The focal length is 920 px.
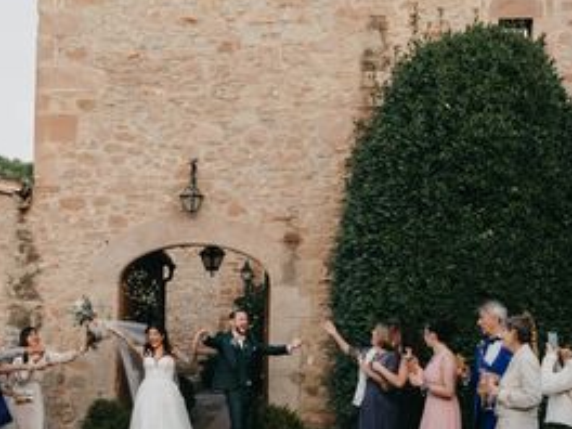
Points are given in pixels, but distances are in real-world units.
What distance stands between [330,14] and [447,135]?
277 cm

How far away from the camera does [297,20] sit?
1269 cm

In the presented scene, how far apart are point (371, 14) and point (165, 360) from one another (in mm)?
5563

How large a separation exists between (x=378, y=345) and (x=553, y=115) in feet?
12.3

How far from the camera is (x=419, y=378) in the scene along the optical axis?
8.49m

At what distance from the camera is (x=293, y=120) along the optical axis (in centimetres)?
1249

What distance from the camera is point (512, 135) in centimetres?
1090

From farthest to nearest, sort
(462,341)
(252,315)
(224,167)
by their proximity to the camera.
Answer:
1. (252,315)
2. (224,167)
3. (462,341)

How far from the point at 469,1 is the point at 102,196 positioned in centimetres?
549

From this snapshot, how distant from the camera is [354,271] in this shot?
11.2m

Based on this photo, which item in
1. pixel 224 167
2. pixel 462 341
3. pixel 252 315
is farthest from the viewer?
pixel 252 315

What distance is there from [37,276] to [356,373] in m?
4.41

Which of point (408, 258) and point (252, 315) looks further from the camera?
point (252, 315)

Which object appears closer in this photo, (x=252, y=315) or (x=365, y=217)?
(x=365, y=217)

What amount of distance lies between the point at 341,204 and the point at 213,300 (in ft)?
49.4

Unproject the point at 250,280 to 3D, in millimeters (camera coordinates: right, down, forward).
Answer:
(-904, 1665, 23006)

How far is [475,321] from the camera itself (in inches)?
414

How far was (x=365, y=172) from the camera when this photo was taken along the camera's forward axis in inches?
451

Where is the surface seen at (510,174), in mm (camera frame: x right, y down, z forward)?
(2511, -423, 10809)

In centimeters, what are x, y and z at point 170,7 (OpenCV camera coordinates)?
(-158, -276, 1271)

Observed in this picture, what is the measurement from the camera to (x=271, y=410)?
11576 mm

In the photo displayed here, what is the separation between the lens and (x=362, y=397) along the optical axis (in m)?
9.73
